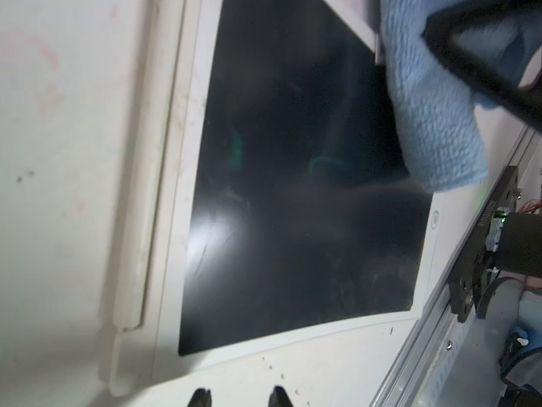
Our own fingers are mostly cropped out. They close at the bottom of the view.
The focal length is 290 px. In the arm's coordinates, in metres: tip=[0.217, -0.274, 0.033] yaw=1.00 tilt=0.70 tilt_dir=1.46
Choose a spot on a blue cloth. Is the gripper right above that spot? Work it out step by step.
Blue cloth: pixel (433, 99)
Spot straight below the gripper: (200, 361)
Offset right in the image ≈ 0.122 m
Offset up in the image ≈ 0.104 m
Image right, in the arm's axes = (cos(yaw), sin(yaw)) = (cos(1.00), sin(1.00)) = (0.540, 0.841)
Image up, in the arm's axes = (-sin(yaw), cos(yaw)) = (-0.841, 0.540)
Move = offset right × image right + offset up × image up = 0.122 × (0.540, 0.841) + 0.104 × (-0.841, 0.540) = (-0.022, 0.159) m
Target = tip + move = (0.217, -0.274) + (-0.022, 0.159) = (0.195, -0.115) m
Length of the move = √((-0.022)² + 0.159²) = 0.161 m
Lined up (within 0.02 m)? 0.161 ≥ 0.02, so no
